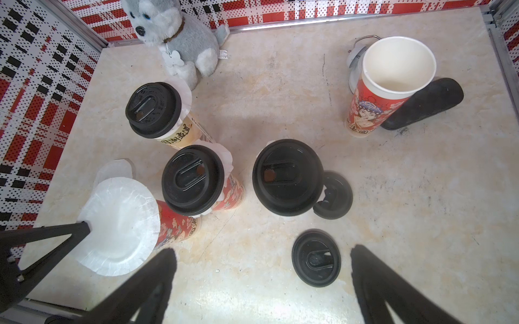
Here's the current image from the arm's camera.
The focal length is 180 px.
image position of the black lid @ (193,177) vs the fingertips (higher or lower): Higher
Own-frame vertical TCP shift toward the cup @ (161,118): Up
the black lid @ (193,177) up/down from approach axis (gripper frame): 38 mm down
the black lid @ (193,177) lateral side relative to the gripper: Left
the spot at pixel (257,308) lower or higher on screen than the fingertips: Lower
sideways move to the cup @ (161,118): 154 mm left
